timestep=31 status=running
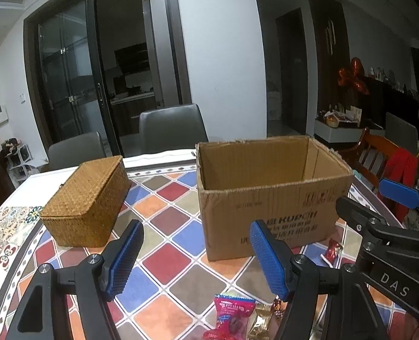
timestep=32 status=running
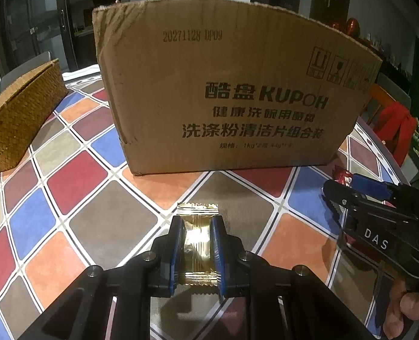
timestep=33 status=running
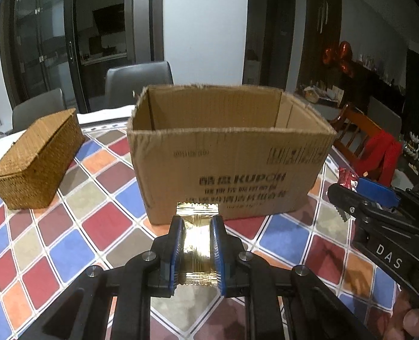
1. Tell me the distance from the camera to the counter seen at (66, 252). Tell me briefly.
The depth is 19 centimeters.
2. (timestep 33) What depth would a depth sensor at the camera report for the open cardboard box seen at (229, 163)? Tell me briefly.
Looks like 18 centimeters.
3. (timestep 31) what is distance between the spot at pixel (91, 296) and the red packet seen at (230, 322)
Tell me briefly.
Around 20 centimeters.
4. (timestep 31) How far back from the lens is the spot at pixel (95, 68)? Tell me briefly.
About 116 centimeters.
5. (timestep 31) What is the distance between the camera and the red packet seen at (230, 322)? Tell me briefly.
It's about 17 centimeters away.
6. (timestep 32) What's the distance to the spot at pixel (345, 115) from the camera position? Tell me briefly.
That's 14 centimeters.
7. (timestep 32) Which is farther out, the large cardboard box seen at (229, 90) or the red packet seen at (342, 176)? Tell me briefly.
The red packet is further away.
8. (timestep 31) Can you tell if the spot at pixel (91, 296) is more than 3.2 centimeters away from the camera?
Yes.
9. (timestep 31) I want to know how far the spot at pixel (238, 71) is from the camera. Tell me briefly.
Roughly 125 centimeters.
